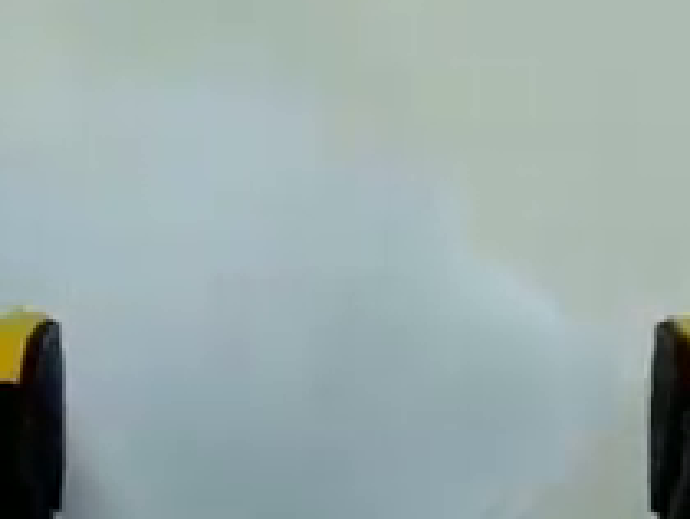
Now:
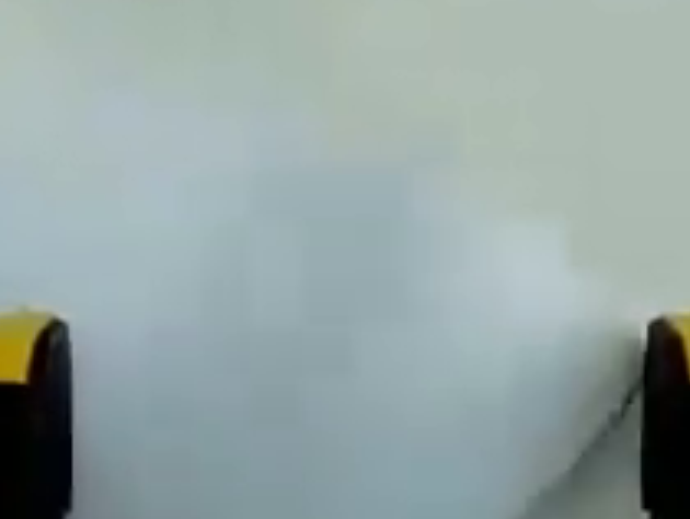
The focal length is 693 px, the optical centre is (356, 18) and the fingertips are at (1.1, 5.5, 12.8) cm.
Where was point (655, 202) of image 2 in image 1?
[660, 207]
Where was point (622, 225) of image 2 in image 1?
[628, 233]
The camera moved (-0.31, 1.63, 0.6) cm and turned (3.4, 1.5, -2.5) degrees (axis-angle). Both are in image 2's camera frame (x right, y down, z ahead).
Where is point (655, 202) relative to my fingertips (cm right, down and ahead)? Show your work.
Same point in image 1: (660, 207)
Lens distortion: large, but it mostly cancels out here
With the camera's turn undone = (660, 207) rotated by (-3.4, -1.5, 2.5) degrees = (635, 262)
Shift in y = 262 - 202 = 60 px
Pixels from centre = 262 - 18 = 244 px
Depth = (focal length × move down - pixels from centre × move ahead) / shift = (693 × 1.63 - 244 × 0.6) / 60 = (1129.59 - 146.4) / 60 = 983.19 / 60 = 16.4 cm
Right of the camera ≈ 7.8 cm
Down from the camera ≈ 4.8 cm
Offset = (right, down, depth) - fingertips = (7.8, 4.8, 16.4) - (1.1, 5.5, 12.8) = (6.7, -0.7, 3.6) cm
Between the fingers? no
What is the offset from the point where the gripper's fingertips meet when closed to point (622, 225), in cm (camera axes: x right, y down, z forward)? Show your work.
Same point in image 1: (628, 233)
Lens distortion: large, but it mostly cancels out here
With the camera's turn undone = (628, 233) rotated by (-3.4, -1.5, 2.5) degrees = (602, 288)
Shift in y = 288 - 225 = 63 px
Pixels from centre = 288 - 18 = 270 px
Depth = (focal length × move down - pixels from centre × move ahead) / shift = (693 × 1.63 - 270 × 0.6) / 63 = (1129.59 - 162) / 63 = 967.59 / 63 = 15.4 cm
Right of the camera ≈ 6.5 cm
Down from the camera ≈ 5.0 cm
Offset = (right, down, depth) - fingertips = (6.5, 5.0, 15.4) - (1.1, 5.5, 12.8) = (5.4, -0.5, 2.6) cm
Between the fingers? no
